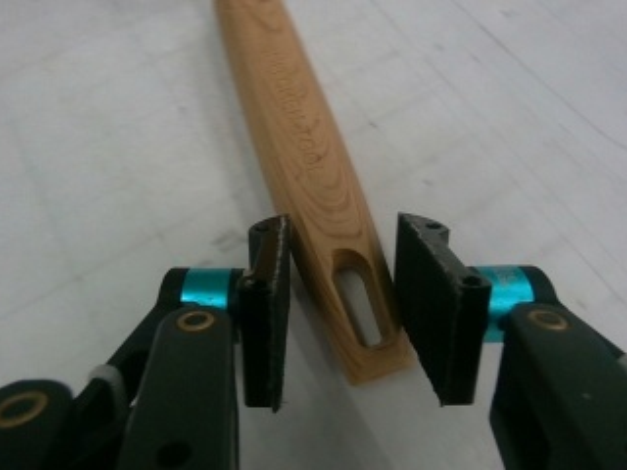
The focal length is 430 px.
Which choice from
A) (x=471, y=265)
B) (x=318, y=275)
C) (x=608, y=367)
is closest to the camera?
(x=608, y=367)

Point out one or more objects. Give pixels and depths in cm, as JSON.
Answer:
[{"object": "handle", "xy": [316, 167], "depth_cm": 9.8}]

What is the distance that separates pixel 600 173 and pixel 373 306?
8.6 cm

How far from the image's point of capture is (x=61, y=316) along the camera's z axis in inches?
4.26

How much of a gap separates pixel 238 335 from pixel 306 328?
0.035 metres

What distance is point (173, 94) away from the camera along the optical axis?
13.5 cm

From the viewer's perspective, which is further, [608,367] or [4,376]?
[4,376]

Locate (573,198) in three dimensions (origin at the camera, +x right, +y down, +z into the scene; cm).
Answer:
(7.5, -1.0, 12.5)

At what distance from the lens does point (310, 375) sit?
0.105 meters

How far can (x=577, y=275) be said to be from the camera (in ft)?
0.380

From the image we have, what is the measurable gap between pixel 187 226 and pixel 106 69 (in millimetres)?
65

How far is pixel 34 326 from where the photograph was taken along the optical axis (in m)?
0.107

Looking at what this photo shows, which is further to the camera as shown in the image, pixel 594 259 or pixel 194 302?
pixel 594 259

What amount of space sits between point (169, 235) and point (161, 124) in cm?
3.8

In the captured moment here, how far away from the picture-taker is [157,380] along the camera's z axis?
53mm

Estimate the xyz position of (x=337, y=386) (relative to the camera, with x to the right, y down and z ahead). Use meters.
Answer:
(0.006, 0.037, 0.104)

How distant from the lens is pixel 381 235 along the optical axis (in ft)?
0.382

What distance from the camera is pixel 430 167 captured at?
12.7 cm
